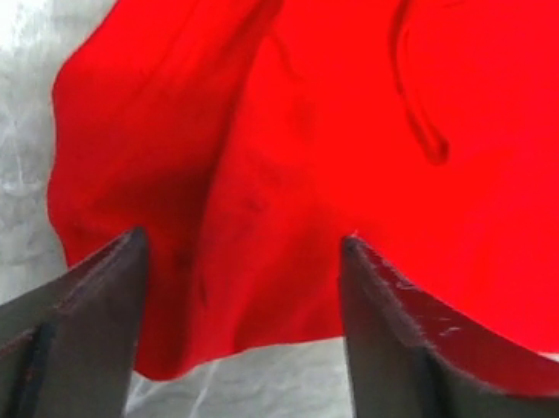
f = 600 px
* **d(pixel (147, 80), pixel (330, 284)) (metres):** 0.084
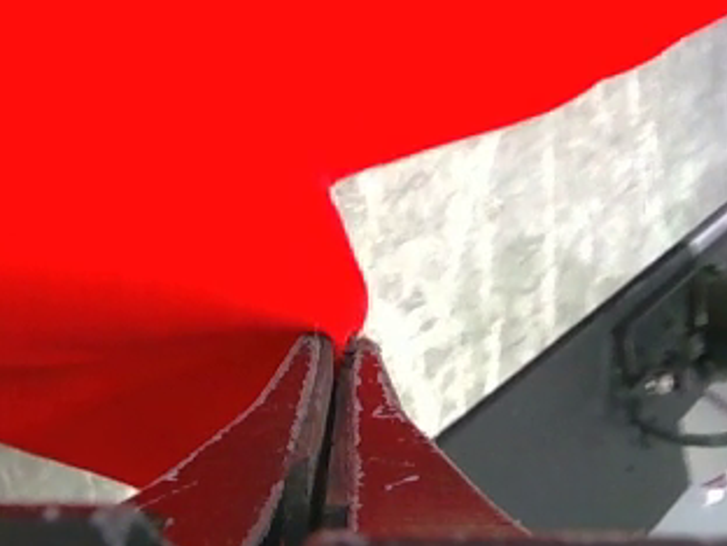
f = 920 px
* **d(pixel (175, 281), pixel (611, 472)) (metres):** 0.289
